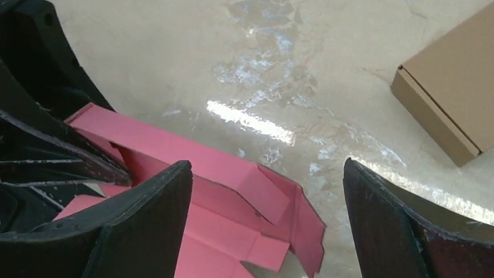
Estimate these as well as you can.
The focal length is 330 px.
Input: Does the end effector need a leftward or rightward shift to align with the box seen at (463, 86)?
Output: right
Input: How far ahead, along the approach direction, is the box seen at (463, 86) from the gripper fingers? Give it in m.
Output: 0.104
